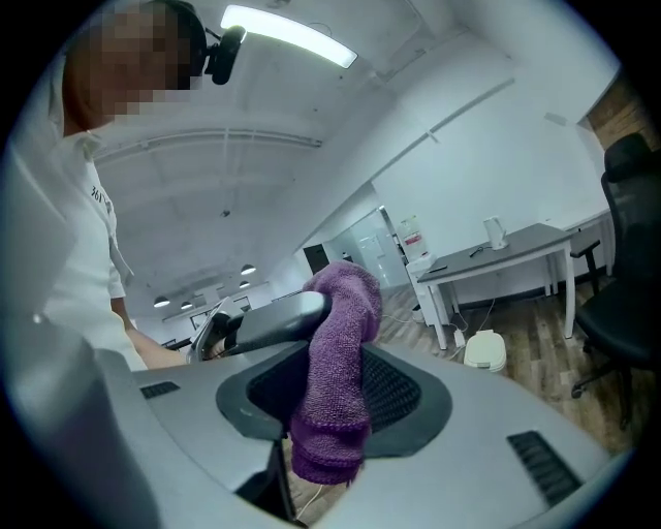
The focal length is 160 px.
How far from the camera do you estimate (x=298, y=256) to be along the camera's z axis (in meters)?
4.89

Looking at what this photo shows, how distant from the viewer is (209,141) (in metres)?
1.50

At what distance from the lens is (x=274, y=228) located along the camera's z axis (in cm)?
477.3

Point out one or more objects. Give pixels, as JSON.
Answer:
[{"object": "walls", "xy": [485, 155]}, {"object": "grey desk", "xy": [505, 254]}, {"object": "long lamp", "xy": [289, 38]}]

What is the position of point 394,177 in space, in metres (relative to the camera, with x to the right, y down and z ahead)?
(0.810, -1.177, 1.830)

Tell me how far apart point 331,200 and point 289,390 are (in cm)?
297.7

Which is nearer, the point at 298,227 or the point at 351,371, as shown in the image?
the point at 351,371

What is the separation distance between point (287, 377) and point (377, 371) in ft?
0.16

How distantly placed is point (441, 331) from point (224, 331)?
1.61 metres

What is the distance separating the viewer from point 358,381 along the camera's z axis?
84mm

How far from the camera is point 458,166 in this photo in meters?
1.24

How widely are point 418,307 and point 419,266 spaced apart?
2.369ft

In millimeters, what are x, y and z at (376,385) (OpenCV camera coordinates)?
(24, 67, 72)

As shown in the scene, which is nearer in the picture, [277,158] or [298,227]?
[277,158]

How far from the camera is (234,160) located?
2.26m

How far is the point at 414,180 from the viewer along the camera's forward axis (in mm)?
1652

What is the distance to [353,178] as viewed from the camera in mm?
2282

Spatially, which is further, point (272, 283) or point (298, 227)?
point (272, 283)
